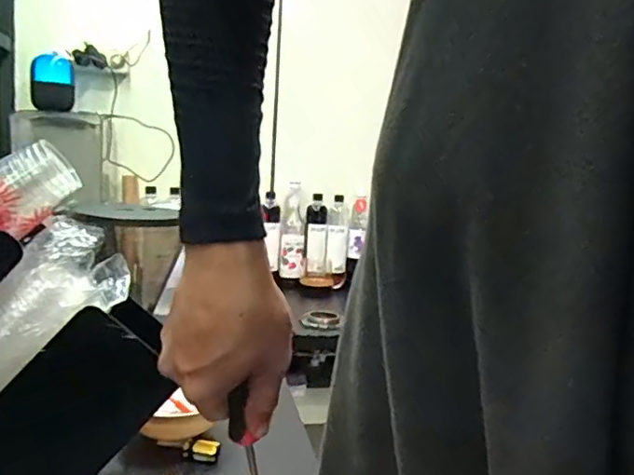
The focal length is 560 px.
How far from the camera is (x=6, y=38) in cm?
145.6

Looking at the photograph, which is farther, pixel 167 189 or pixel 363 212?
pixel 363 212

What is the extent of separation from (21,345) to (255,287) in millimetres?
332

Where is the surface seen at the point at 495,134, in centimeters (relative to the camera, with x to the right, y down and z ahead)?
(5.8, -3.4, 18.3)

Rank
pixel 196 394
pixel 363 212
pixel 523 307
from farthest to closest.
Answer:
pixel 363 212
pixel 196 394
pixel 523 307

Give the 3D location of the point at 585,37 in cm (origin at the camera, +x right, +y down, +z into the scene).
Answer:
(7.4, -5.5, 15.5)

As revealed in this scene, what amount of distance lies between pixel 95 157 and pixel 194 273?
1.240 metres

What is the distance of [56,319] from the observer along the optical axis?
1.747ft

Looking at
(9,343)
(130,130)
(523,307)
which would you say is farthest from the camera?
(130,130)

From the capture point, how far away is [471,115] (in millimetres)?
189

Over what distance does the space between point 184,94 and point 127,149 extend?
125.1cm

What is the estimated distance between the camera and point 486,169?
0.187 meters

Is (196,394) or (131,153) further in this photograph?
(131,153)

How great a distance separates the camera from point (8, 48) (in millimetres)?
1479

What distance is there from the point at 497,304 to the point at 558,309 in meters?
0.023

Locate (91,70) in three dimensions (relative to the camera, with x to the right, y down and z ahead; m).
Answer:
(-0.604, -0.449, 1.507)

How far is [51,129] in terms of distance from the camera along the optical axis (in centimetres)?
133.0

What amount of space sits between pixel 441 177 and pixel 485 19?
54 mm

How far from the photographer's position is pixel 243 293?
324 mm

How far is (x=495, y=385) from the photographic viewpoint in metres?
0.206

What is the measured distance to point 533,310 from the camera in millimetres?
185

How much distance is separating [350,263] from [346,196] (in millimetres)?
211

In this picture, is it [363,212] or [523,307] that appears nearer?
[523,307]
